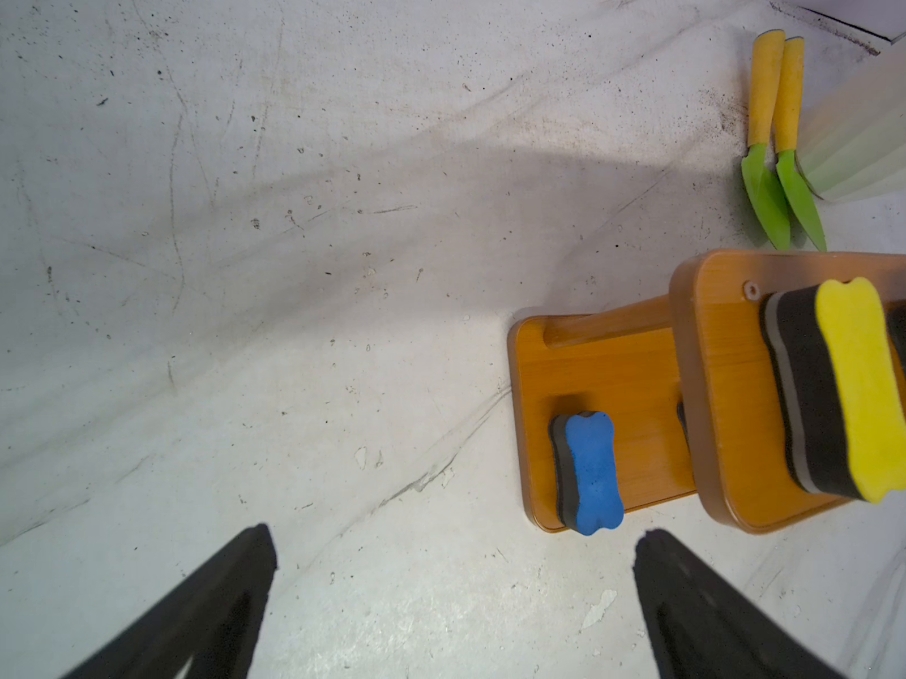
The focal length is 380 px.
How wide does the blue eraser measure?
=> ~38 mm
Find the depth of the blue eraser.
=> ~240 mm
